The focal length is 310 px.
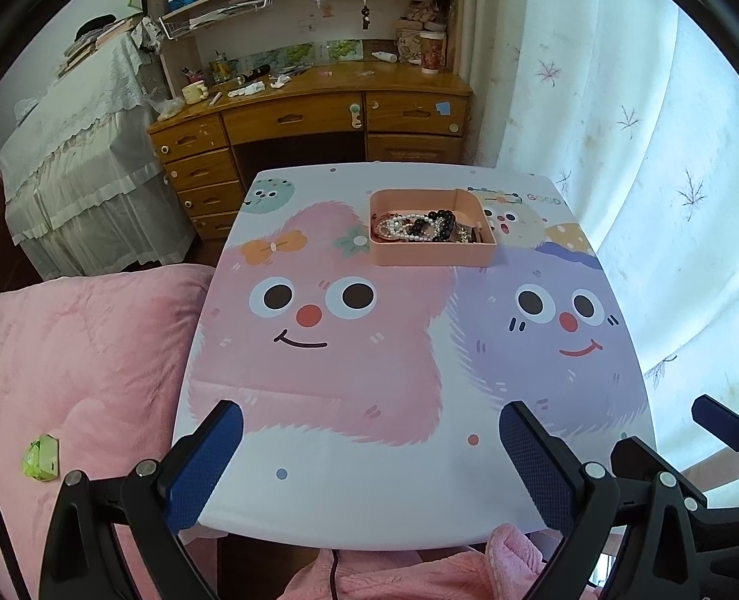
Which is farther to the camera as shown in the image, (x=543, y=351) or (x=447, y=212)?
(x=447, y=212)

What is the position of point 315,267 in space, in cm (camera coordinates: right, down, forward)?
(-7.8, -4.8, 43.9)

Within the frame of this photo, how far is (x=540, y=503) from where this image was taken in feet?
0.22

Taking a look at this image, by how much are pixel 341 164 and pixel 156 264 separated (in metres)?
1.23

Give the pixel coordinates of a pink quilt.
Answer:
(72,358)

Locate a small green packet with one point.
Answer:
[42,457]

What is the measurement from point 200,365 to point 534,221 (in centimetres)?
59.3

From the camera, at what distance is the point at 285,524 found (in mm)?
249

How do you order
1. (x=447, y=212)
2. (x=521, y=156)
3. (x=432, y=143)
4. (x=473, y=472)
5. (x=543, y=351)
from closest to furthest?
1. (x=473, y=472)
2. (x=543, y=351)
3. (x=447, y=212)
4. (x=521, y=156)
5. (x=432, y=143)

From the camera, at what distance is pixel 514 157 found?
0.62 meters

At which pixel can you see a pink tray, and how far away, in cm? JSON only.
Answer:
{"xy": [432, 257], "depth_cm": 41.7}

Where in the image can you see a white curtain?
(667,180)

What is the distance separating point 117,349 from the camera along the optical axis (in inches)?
19.85

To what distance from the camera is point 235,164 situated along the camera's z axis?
1004 millimetres

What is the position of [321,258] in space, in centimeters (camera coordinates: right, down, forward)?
(-7.2, -6.2, 44.9)

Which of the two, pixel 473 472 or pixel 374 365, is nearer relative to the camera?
pixel 473 472

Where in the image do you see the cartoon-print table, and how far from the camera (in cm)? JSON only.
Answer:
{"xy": [370, 477], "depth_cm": 27.9}

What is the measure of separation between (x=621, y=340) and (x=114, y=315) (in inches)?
40.74

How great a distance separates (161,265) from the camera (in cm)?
124.9

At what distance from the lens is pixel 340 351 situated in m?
0.36

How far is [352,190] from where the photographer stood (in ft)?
1.78

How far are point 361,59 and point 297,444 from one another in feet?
4.79

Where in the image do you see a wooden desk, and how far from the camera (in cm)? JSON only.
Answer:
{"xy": [315, 115], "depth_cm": 86.2}
